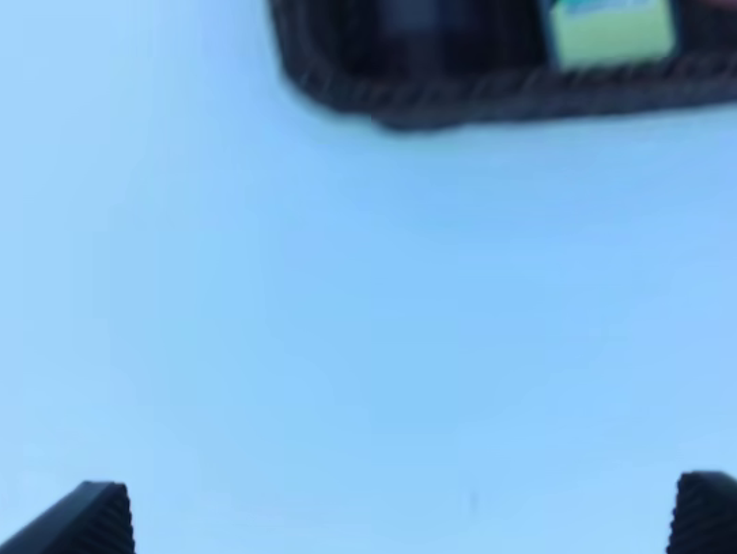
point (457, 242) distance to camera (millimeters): 427
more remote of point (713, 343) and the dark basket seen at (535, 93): point (713, 343)
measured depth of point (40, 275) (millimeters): 433
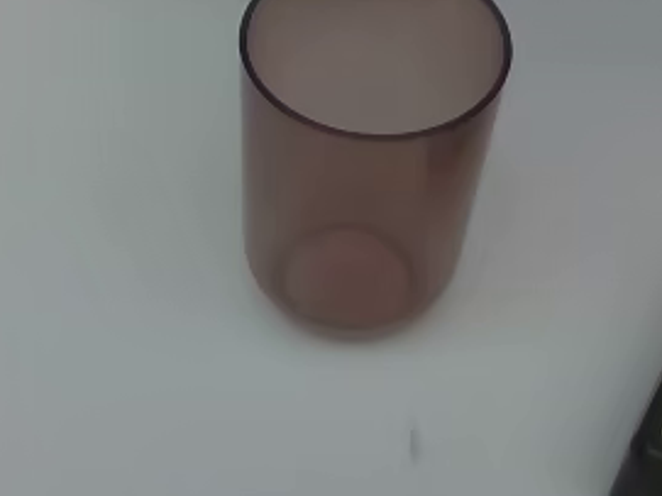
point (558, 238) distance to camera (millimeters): 483
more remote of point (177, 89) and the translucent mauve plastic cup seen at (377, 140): point (177, 89)
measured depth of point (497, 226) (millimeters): 484
